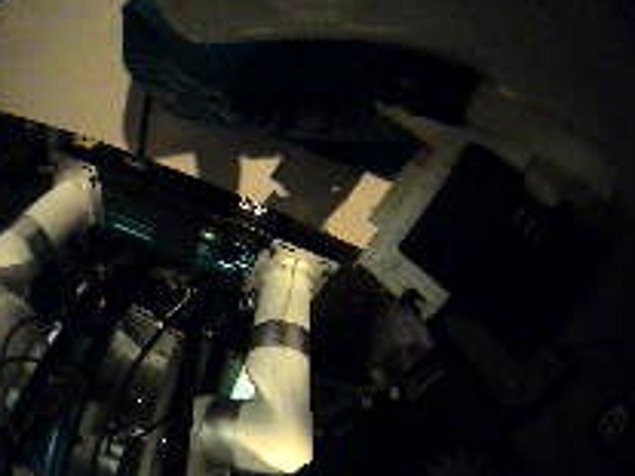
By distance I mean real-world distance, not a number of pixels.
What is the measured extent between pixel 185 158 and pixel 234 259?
0.218 metres

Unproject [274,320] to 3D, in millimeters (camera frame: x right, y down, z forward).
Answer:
(-65, 126, 335)

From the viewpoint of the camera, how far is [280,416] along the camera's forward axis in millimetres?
232

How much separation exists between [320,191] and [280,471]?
352mm

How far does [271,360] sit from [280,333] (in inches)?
1.77

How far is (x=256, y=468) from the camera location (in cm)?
18.9

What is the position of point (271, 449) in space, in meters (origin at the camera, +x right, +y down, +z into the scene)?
(-0.049, 0.244, 0.200)

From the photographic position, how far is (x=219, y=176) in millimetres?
280

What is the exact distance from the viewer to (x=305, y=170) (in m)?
0.278

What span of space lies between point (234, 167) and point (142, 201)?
219 mm

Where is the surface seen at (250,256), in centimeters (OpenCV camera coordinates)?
(-12.5, 3.3, 42.0)

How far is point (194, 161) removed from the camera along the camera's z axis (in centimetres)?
26.6

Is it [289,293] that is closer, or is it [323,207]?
[323,207]

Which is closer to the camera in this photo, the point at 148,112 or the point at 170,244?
the point at 148,112

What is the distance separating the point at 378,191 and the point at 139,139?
1.046ft

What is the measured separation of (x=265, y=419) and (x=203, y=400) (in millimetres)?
89

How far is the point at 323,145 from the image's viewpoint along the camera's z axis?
0.815 ft

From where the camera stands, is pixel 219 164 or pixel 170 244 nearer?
pixel 219 164

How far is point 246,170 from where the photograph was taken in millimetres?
277

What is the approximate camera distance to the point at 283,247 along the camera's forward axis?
0.408 meters

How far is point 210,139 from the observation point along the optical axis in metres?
0.251
